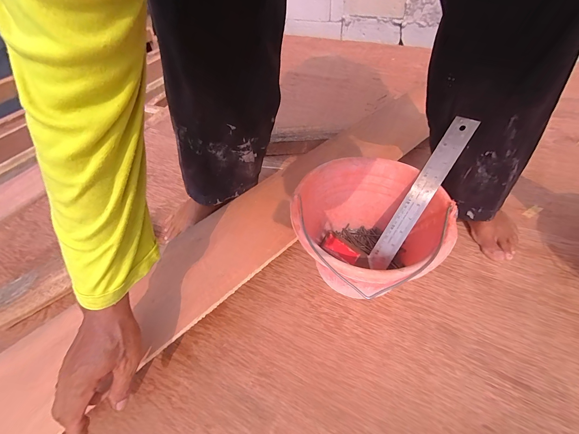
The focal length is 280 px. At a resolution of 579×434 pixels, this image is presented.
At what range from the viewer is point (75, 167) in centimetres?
22.7

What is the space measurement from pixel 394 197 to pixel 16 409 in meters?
0.650

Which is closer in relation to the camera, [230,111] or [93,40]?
[93,40]

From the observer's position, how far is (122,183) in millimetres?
258

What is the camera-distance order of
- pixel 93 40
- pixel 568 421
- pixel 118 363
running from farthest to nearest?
pixel 568 421
pixel 118 363
pixel 93 40

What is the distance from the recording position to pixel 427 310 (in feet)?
1.530

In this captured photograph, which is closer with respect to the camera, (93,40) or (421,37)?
(93,40)

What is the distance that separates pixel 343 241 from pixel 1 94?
1.792 m

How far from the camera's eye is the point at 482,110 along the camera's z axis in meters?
0.402

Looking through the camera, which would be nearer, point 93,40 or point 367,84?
point 93,40

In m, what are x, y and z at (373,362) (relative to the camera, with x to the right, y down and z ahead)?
(0.128, 0.222, 0.419)

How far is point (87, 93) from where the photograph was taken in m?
0.200

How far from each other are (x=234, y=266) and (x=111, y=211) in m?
0.251

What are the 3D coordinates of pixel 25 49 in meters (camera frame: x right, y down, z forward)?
(-0.169, -0.108, 0.177)

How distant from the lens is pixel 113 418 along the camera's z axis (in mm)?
396

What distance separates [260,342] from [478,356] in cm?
33.2

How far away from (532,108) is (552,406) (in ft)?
1.301

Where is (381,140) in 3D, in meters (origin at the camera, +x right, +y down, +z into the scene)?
(0.235, -0.196, 0.706)

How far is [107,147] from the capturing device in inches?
9.17

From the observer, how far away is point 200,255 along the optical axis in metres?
0.506

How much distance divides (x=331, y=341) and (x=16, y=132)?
1.370 meters

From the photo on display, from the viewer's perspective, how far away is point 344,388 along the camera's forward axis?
15.81 inches

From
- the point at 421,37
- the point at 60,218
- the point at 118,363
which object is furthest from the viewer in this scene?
the point at 421,37
